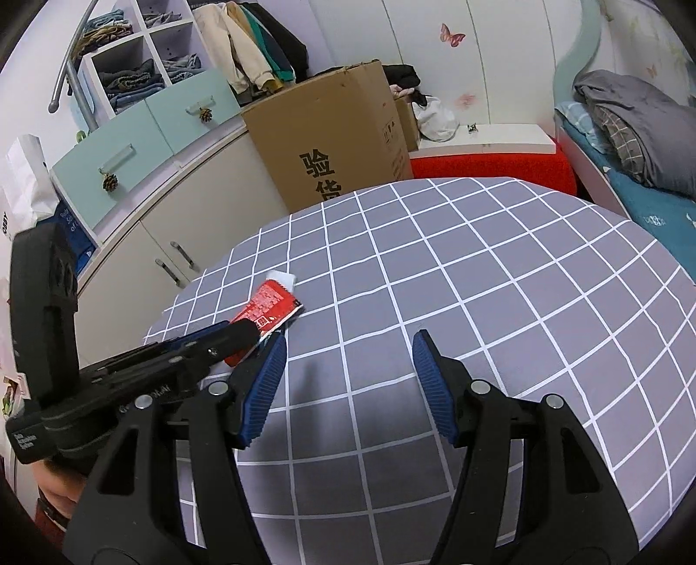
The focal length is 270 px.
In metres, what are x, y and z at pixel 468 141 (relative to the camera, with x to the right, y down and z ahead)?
(0.528, -0.564, 1.009)

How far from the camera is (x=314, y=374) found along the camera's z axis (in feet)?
0.50

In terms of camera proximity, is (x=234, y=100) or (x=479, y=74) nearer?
(x=234, y=100)

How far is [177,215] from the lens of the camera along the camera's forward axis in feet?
2.15

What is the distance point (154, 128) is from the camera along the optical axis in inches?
23.55

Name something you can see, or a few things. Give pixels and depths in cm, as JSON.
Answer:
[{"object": "wrapper", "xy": [272, 307], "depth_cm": 18.1}]

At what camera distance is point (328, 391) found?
14.1 centimetres

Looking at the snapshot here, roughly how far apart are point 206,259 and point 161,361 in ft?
2.53

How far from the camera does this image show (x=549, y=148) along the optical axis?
0.82m

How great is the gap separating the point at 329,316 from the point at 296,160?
0.82 m

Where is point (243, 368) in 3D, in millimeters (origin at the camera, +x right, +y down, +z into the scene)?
(-38, 36, 86)

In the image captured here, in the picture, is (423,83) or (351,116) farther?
(423,83)

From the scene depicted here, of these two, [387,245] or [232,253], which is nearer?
[387,245]

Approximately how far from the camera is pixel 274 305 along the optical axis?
0.18 meters

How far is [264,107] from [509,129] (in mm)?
1091

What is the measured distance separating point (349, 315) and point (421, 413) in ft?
0.26

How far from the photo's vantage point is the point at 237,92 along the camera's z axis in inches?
33.41

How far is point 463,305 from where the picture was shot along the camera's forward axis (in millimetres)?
150
